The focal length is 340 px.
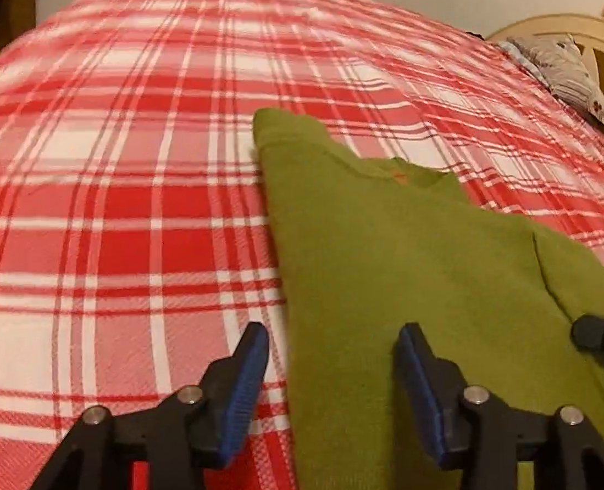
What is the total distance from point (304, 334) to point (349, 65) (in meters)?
0.42

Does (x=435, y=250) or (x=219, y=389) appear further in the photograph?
(x=435, y=250)

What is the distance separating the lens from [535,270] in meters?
0.17

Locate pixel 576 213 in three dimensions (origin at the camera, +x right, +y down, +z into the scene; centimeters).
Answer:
(40.0, -4.7, 37.0)

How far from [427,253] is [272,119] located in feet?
0.48

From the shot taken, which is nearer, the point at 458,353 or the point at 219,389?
the point at 219,389

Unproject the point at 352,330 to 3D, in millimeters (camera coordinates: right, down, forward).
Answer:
(21, 35, 135)

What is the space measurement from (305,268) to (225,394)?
0.09 metres

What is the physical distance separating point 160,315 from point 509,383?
17.7 centimetres

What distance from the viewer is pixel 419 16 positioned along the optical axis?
3.523 feet

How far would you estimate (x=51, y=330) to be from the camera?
5.40 inches

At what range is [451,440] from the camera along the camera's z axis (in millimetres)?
64

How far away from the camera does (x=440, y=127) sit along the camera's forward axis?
0.39 meters

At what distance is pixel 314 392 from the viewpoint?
0.408ft

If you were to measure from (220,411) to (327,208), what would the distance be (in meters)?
0.13

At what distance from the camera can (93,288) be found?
0.521 feet

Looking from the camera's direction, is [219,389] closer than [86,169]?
Yes

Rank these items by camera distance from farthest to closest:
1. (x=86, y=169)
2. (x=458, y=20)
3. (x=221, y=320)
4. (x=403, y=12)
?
(x=458, y=20) > (x=403, y=12) > (x=86, y=169) > (x=221, y=320)

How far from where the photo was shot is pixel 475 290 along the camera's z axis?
0.530ft

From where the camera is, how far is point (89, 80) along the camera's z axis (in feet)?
0.92

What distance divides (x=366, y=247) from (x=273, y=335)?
66 mm

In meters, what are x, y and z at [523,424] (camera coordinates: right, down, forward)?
(0.056, 0.047, 0.064)

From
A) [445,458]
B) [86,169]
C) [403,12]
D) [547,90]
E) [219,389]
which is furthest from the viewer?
[403,12]
